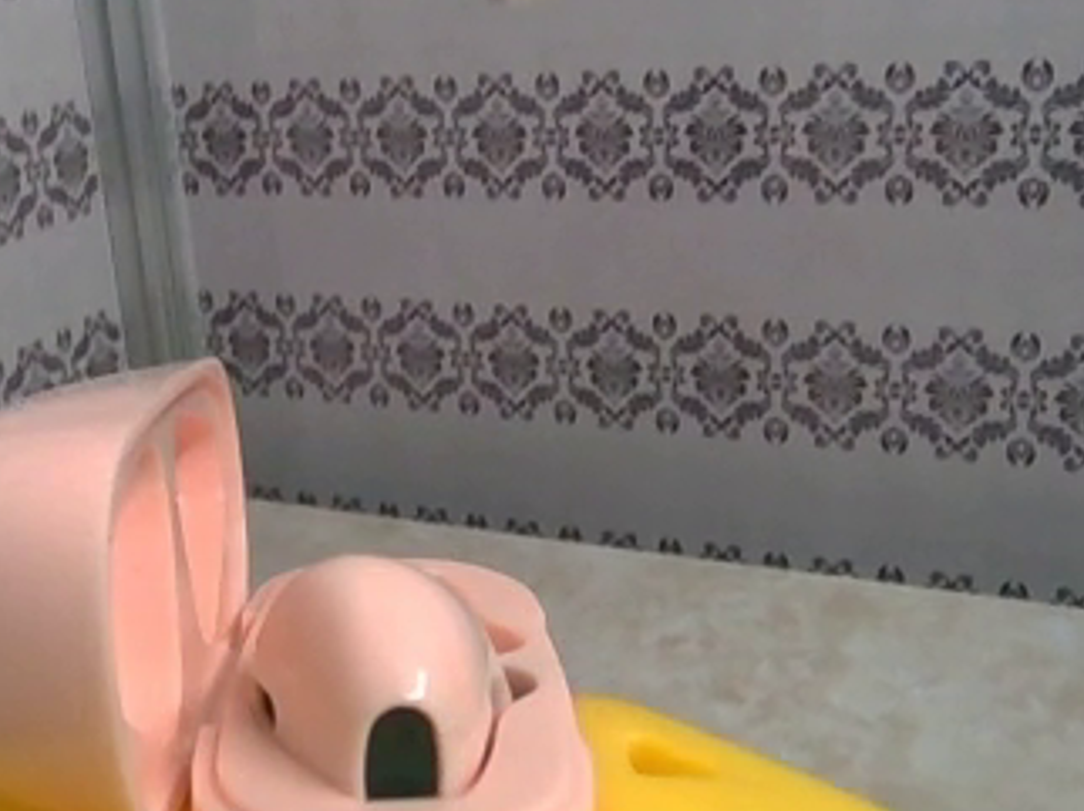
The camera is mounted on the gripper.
Question: To set a sponge in the same half of the image as the part of the pale salmon charging case at column 361, row 728, should the robot put it in the left or right half?
Answer: Left

Question: If the frame stays fixed, which way must the picture move to put the pale salmon charging case at column 361, row 728 in the centre, left or right?
Answer: Right

